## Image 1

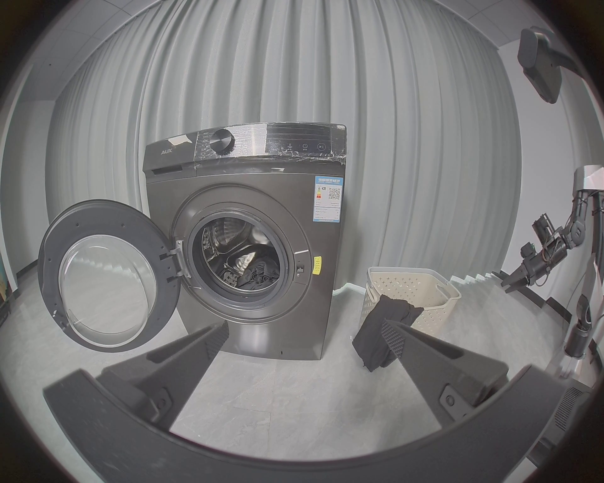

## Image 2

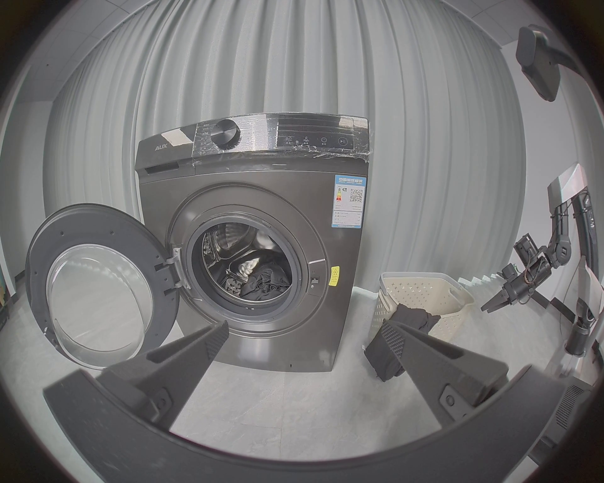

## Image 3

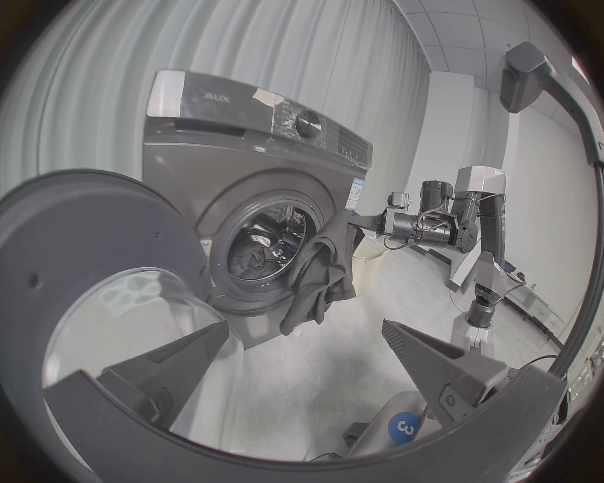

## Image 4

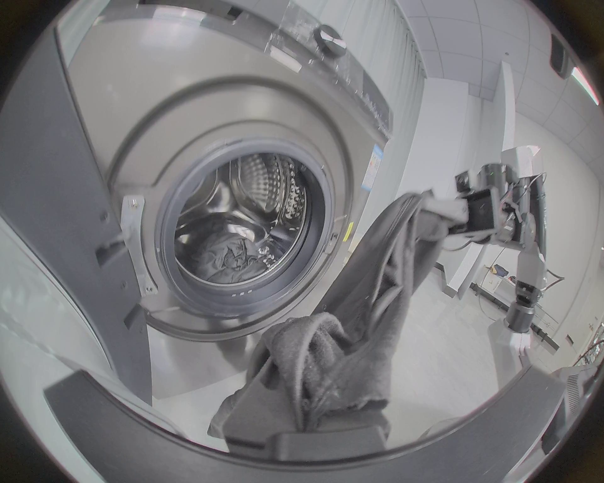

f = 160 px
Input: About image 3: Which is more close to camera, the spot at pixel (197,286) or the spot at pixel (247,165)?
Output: The spot at pixel (197,286).
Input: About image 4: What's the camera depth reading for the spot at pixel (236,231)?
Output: Approx. 56.2 centimetres.
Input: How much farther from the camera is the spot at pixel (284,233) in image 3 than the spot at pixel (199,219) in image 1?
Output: 40.9 centimetres.
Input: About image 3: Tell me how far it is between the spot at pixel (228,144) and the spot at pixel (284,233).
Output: Approx. 59.8 centimetres.
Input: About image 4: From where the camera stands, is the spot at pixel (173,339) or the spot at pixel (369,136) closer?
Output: The spot at pixel (173,339).
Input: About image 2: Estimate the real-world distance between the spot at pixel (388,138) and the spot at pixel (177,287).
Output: Approx. 118.6 centimetres.
